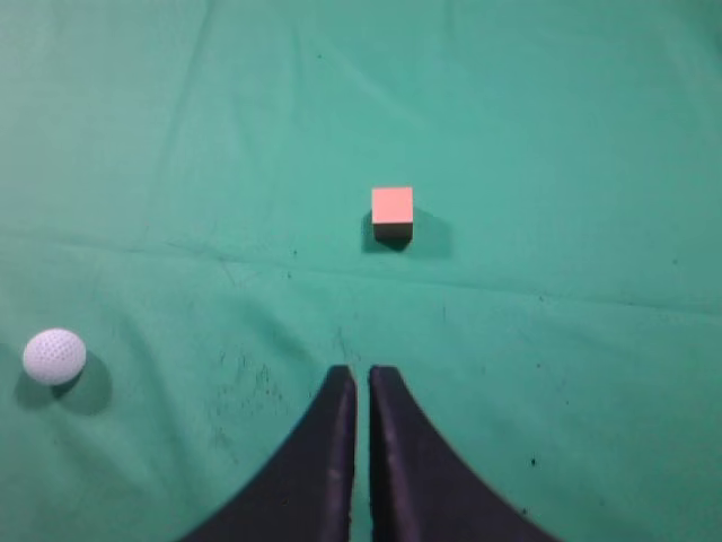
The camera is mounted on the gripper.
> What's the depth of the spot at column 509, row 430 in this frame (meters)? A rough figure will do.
0.38
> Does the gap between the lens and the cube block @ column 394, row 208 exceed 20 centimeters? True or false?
true
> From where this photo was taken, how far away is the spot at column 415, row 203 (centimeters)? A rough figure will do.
46
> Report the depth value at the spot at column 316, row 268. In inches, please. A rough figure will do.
17
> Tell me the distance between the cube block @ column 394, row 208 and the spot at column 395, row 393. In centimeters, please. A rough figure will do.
33
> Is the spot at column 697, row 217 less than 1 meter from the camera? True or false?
true
